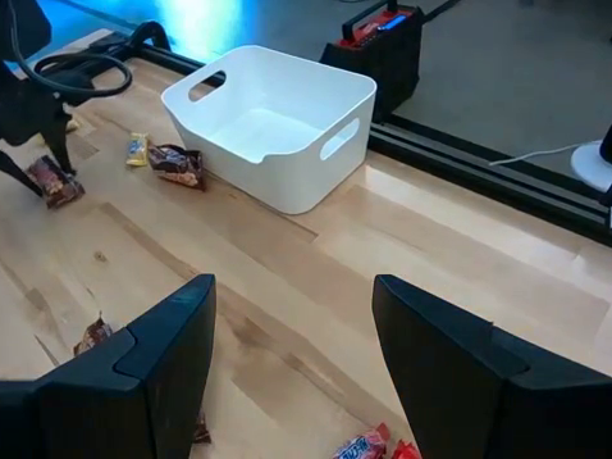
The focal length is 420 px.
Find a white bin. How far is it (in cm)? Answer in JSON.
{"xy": [277, 130], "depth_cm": 49.1}
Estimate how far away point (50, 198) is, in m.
0.458
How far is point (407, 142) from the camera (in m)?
0.424
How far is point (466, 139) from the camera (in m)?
1.719
